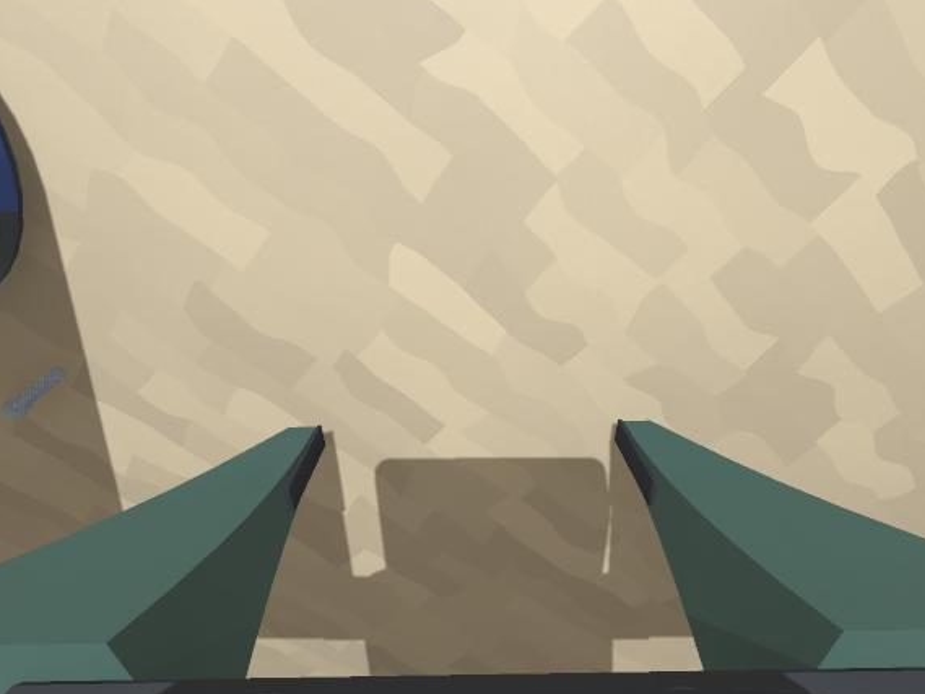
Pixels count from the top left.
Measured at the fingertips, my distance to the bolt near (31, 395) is 10.3 cm.
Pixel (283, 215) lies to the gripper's left.
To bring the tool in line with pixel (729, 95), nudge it right.
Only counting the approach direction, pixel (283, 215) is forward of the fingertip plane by 0.8 cm.
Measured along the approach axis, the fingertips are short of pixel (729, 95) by 0.6 cm.
